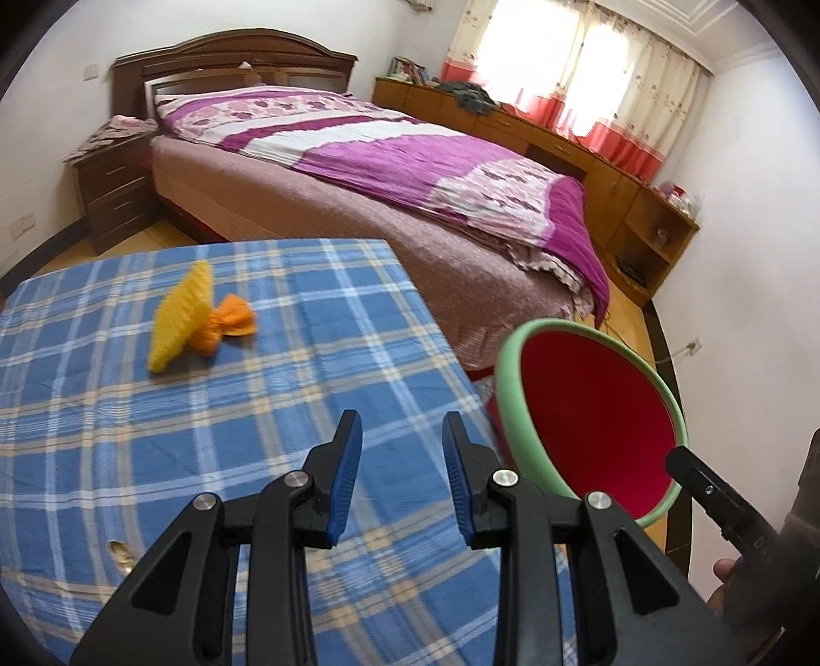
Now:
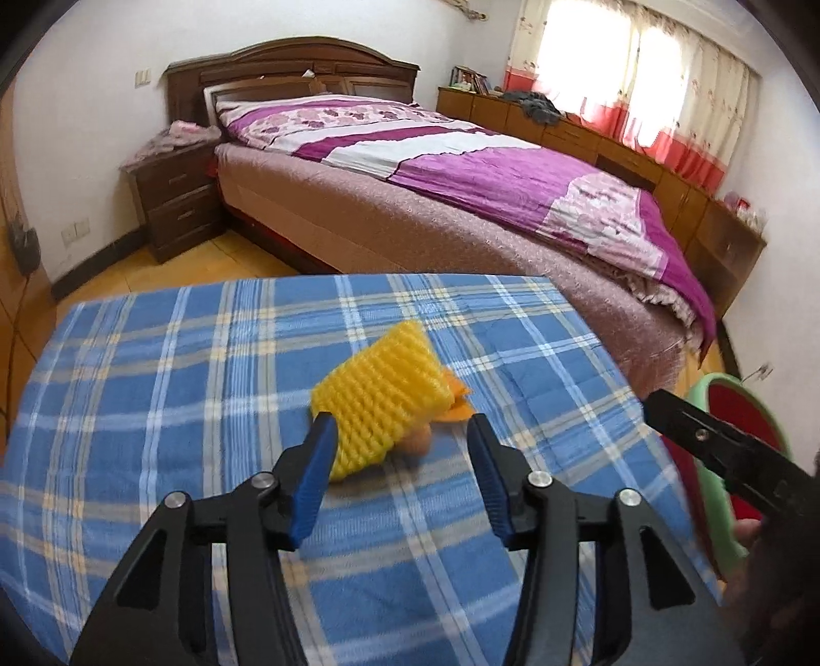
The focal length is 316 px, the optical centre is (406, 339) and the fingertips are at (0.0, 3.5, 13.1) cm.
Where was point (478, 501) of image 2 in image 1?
[245, 393]
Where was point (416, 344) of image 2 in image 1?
[200, 274]
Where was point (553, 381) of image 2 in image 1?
[345, 315]
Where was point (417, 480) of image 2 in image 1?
[209, 375]
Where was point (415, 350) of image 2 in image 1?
[198, 278]
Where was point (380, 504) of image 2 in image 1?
[181, 389]
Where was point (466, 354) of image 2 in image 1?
[272, 295]
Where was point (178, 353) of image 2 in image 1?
[88, 304]
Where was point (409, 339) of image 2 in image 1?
[196, 271]
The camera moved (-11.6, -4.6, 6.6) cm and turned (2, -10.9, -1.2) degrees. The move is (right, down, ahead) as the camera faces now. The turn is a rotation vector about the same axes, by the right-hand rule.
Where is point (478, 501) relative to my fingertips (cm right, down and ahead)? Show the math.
Match in image 1: (245, 393)
Lens distortion: too large to triangulate
Depth ≈ 15.6 cm
Right of the camera ≈ 4.0 cm
Down from the camera ≈ 9.0 cm
From the fingertips = (right, down, depth) - fingertips = (4.0, 9.0, 15.6) - (0.0, 3.5, 13.1) = (4.0, 5.5, 2.5) cm
Between the fingers? no
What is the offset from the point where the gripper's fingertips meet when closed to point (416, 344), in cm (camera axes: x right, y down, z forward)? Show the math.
Match in image 1: (200, 274)
Lens distortion: too large to triangulate
Depth ≈ 15.1 cm
Right of the camera = (x - centre x) * depth / focal length = (416 - 406) * 15.1 / 316 = 0.5 cm
Down from the camera = (y - centre y) * depth / focal length = (344 - 339) * 15.1 / 316 = 0.2 cm
From the fingertips = (right, down, depth) - fingertips = (0.5, 0.2, 15.1) - (0.0, 3.5, 13.1) = (0.5, -3.3, 2.0) cm
Between the fingers? no
